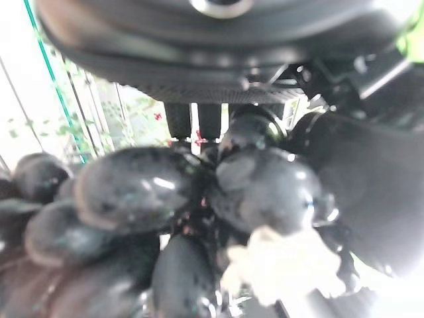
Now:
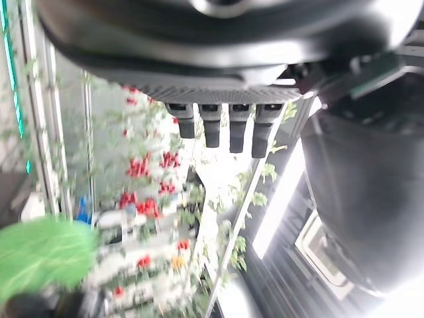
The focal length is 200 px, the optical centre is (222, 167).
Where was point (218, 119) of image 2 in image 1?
moved
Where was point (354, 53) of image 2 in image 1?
on the gripper
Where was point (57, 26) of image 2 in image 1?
on the gripper
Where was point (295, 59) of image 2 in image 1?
on the gripper
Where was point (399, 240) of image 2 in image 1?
out of view
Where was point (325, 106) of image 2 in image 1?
on the gripper
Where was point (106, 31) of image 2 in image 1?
on the gripper
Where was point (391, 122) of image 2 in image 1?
on the gripper
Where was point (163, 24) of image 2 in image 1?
on the gripper
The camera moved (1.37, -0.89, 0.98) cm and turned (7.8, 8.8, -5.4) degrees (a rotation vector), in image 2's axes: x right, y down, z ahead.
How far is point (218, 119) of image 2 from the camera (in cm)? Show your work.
In image 1: it moved, so can't triangulate
Estimated depth ≈ 15.7 cm
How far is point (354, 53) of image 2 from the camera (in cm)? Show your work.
In image 1: it moves with the camera, so can't triangulate
Estimated depth ≈ 5.1 cm
